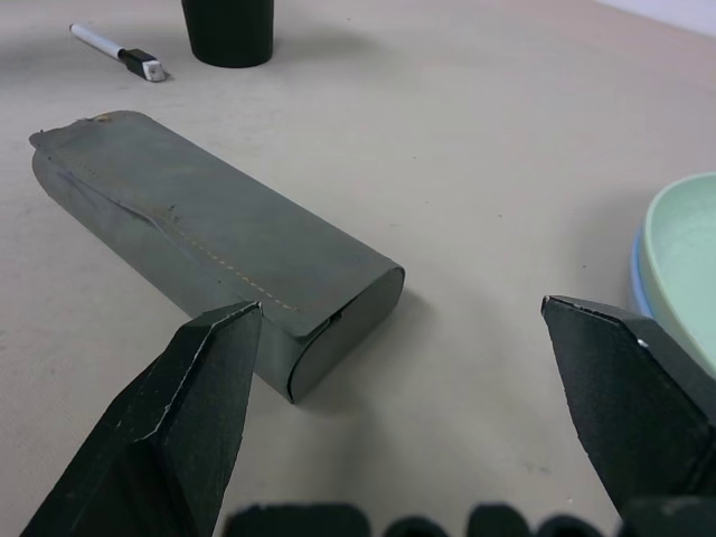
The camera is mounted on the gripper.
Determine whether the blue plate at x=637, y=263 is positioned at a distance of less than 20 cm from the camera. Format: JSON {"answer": true}
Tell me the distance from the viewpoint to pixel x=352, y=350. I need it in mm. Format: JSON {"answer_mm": 149}
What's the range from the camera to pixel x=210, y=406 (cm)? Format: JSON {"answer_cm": 7.4}
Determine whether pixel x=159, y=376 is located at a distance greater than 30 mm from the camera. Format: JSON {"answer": true}
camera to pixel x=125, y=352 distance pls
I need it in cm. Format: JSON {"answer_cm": 14.1}
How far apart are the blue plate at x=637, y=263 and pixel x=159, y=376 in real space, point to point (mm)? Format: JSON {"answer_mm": 162}
